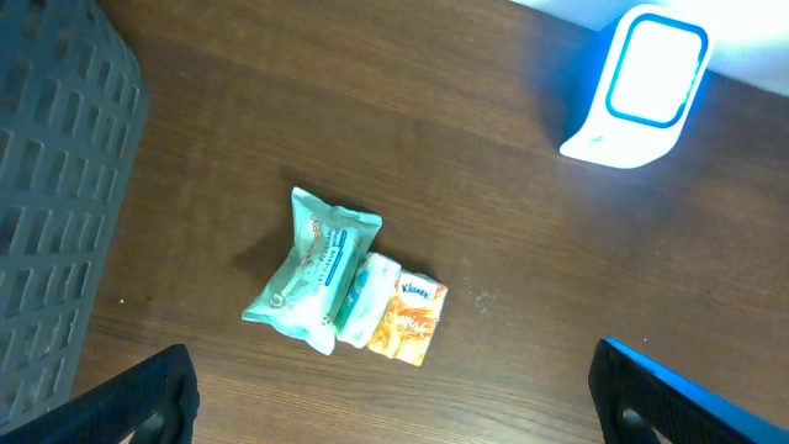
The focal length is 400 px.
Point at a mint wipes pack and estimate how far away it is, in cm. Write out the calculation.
Pixel: (297, 304)
Edges: (286, 334), (338, 206)
Size in the image = √((338 − 286)² + (334 − 206)²) = 138 px
Real size ≈ 11.7 cm
Distance = focal length × real size ÷ size in the image = 400 × 11.7 ÷ 138 = 33.9 cm
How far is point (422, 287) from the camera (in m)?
0.353
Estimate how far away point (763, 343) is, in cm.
42.8
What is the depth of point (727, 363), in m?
0.421
